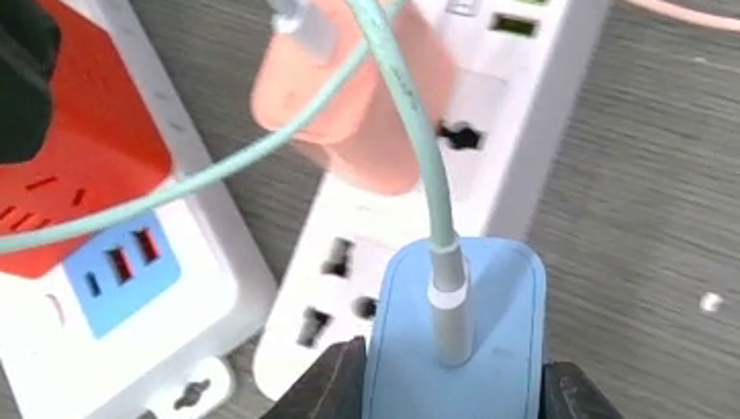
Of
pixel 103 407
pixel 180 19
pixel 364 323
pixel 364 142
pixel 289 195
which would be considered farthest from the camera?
pixel 180 19

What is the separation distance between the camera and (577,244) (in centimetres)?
23.8

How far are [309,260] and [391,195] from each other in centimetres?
2.8

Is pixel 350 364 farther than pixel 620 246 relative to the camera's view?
No

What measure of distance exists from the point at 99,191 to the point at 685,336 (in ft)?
0.532

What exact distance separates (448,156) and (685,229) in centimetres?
6.6

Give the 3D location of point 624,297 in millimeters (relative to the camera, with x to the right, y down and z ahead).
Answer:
(68, 23, 229)

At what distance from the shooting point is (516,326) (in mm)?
136

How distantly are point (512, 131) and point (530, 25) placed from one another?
3.2 centimetres

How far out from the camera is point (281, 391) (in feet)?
0.752

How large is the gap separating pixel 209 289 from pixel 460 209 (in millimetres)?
75

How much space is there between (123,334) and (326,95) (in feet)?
0.345

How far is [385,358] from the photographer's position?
13.6cm

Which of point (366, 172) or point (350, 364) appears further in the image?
point (366, 172)

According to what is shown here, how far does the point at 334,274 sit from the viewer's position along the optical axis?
9.29 inches

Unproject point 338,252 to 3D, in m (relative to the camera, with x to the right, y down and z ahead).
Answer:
(-0.008, 0.012, 0.237)

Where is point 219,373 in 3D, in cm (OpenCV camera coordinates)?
(-4.4, 4.9, 26.7)

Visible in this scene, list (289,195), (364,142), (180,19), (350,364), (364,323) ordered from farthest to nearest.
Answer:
1. (180,19)
2. (289,195)
3. (364,323)
4. (364,142)
5. (350,364)

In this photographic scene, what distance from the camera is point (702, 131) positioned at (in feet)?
0.761

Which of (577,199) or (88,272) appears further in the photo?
(88,272)

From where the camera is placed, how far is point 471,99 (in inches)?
9.03

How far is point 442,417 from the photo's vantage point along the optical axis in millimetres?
129

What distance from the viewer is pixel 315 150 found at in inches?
8.07
